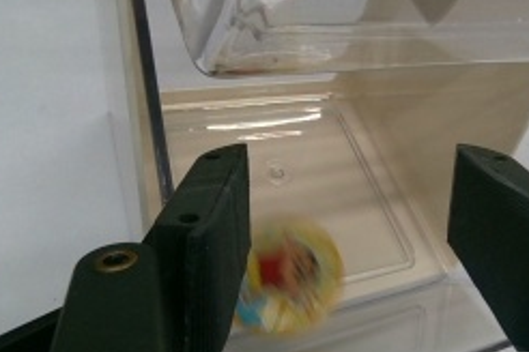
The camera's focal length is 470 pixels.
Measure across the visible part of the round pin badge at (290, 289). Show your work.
Physical span ≈ 5.2 cm
Edges: (280, 334), (307, 219)
Span in the image = sqrt((307 - 280)^2 + (334 - 219)^2) = 118 px
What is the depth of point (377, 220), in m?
0.224
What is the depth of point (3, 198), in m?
0.189
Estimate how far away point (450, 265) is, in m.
0.217
